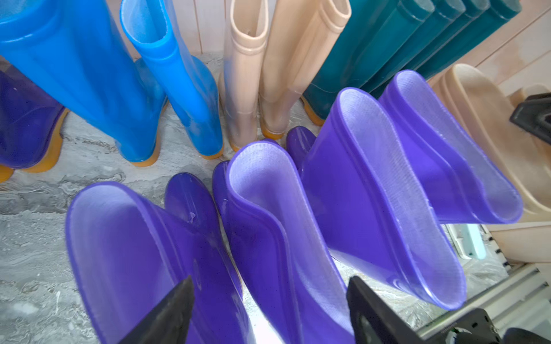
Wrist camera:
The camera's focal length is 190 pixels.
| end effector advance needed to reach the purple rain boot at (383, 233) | 5 cm |
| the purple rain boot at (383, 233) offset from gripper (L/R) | Right: 9 cm |
